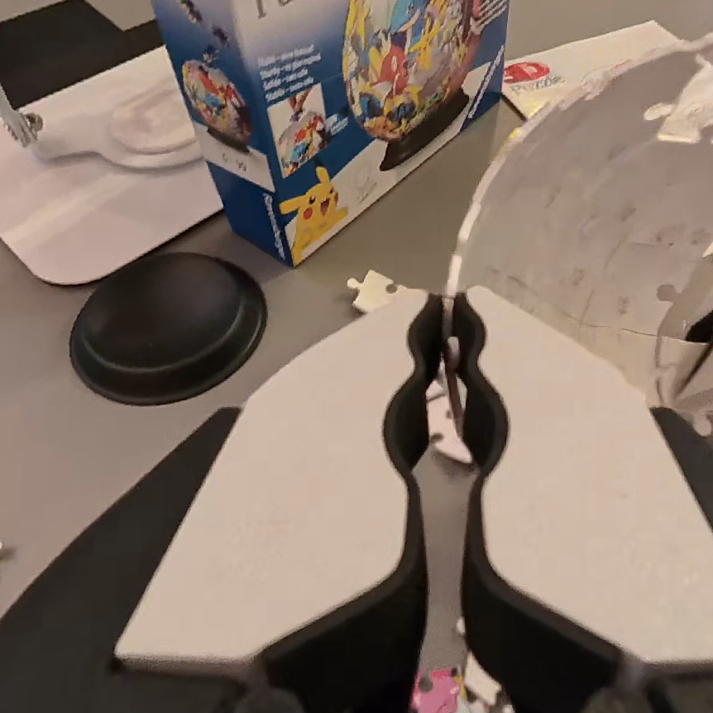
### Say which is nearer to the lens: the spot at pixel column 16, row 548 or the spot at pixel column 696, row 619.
The nearer one is the spot at pixel column 696, row 619.

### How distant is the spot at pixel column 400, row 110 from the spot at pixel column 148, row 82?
Just about 20.0 cm.

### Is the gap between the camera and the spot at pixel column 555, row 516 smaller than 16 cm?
yes

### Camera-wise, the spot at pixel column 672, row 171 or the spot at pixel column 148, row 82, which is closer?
It looks like the spot at pixel column 672, row 171 is nearer.

